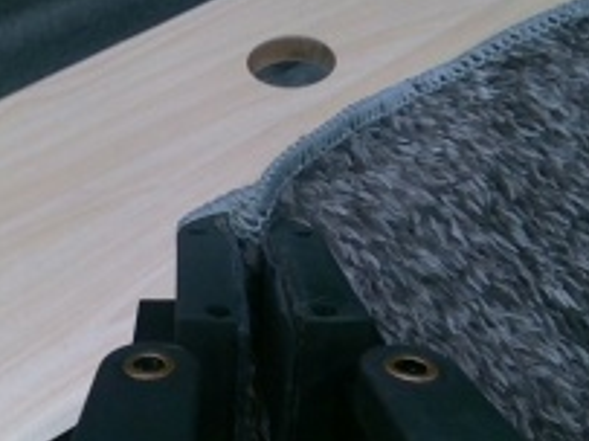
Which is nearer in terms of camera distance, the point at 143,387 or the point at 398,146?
the point at 143,387

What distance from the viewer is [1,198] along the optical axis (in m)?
0.292

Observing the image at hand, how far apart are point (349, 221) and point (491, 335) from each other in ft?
0.145

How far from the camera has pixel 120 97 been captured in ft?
1.129

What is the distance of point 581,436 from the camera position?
0.124 meters

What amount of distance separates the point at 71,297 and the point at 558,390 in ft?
0.632

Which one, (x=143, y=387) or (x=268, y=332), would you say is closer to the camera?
(x=143, y=387)

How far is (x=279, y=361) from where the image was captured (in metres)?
0.077

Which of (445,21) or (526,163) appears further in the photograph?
(445,21)

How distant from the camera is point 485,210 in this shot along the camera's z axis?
0.113 meters

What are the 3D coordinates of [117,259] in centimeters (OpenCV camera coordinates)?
(-7.9, 1.7, 27.0)

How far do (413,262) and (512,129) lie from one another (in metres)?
0.032

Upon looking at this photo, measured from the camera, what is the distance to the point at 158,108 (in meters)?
0.338

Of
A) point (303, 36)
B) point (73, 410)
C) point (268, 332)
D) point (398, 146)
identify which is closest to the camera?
point (268, 332)

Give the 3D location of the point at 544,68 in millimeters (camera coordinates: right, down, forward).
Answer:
(48, -30, 134)

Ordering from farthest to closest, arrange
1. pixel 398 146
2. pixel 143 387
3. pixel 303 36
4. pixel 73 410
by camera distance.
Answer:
pixel 303 36 → pixel 73 410 → pixel 398 146 → pixel 143 387

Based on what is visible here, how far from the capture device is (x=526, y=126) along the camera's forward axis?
0.122m

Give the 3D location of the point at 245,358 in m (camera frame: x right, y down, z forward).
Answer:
(-0.006, 0.016, 0.074)

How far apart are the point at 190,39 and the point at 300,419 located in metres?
0.343

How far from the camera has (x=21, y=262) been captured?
10.52 inches

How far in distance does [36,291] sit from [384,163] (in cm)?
20.2

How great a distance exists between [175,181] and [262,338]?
8.83 inches

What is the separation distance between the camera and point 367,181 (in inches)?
4.02
